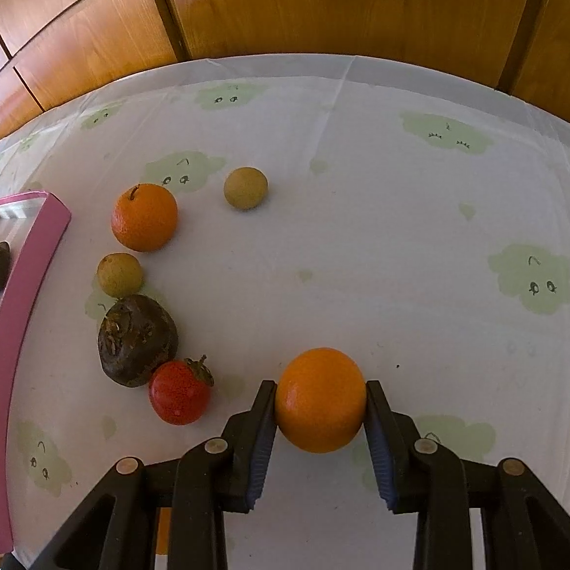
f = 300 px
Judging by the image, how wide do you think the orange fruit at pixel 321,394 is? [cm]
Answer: ~3.2 centimetres
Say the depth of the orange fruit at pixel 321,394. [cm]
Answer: ~9.5 centimetres
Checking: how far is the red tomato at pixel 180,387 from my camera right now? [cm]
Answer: ~11.0 centimetres
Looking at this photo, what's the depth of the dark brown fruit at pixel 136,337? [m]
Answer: ~0.115 metres
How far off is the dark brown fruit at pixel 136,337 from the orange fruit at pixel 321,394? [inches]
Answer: ~3.4 inches
